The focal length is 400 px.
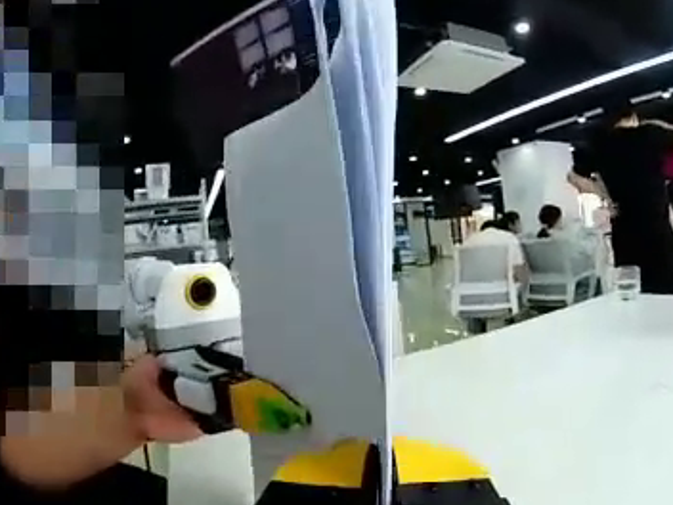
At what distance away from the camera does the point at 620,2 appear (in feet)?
7.41

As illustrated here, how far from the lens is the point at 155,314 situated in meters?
0.27

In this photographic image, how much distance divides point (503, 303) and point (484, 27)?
93.36 inches

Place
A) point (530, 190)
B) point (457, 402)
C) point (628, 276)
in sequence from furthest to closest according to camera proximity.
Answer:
point (530, 190), point (628, 276), point (457, 402)

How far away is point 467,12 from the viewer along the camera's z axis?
109.37 inches

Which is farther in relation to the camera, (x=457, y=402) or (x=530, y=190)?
(x=530, y=190)

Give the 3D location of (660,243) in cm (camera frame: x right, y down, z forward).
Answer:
(140.2, -4.5, 133.9)

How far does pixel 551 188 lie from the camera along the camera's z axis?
4.96 meters

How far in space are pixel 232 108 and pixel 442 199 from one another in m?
4.34

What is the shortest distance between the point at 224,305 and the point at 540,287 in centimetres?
294.7

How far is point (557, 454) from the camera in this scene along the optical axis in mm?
312

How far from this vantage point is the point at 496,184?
529.2 centimetres

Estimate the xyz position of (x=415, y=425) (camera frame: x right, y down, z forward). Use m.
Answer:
(0.092, 0.209, 0.448)

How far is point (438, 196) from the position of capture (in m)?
5.00

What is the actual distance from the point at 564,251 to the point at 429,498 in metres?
2.98

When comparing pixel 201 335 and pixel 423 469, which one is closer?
pixel 423 469

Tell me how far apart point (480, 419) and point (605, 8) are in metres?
3.65

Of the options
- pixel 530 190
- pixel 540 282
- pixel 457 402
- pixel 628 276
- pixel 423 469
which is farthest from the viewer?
pixel 530 190

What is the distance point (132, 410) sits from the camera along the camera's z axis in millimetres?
302

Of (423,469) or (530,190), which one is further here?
(530,190)

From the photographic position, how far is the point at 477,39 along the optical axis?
2809 millimetres

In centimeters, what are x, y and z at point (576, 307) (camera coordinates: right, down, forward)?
(62.8, 14.4, 91.9)

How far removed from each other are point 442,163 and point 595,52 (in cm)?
254.4
